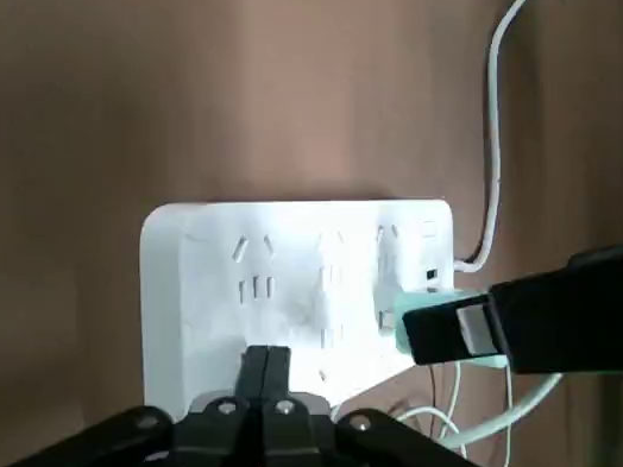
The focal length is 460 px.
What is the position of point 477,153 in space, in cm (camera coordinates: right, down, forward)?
(13.3, -6.4, 37.2)

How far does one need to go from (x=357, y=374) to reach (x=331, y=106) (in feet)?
0.426

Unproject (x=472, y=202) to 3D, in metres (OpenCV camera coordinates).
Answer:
(0.126, -0.024, 0.366)

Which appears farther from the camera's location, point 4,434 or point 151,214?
point 151,214

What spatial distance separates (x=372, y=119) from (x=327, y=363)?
0.140 meters

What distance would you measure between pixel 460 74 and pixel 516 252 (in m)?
0.189

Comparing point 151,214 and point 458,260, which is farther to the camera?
point 458,260

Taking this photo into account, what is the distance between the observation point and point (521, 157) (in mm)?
451

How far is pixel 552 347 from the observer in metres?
0.159

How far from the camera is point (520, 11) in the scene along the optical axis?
1.465ft

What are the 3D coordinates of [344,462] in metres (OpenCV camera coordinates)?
(0.007, 0.050, 0.102)

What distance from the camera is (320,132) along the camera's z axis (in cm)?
22.7

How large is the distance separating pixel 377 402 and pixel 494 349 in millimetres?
113

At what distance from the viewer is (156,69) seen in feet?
0.523

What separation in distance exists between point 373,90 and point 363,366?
0.495ft

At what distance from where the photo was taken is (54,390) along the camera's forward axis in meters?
0.136

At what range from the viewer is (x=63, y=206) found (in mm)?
137

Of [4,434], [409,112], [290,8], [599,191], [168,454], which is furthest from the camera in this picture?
[599,191]

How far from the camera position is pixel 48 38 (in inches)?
5.21

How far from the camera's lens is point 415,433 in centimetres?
10.1

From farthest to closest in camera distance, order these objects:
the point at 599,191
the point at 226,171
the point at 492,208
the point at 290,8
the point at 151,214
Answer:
1. the point at 599,191
2. the point at 492,208
3. the point at 290,8
4. the point at 226,171
5. the point at 151,214

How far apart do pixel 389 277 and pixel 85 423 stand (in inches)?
5.46

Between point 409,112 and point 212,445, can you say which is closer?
point 212,445
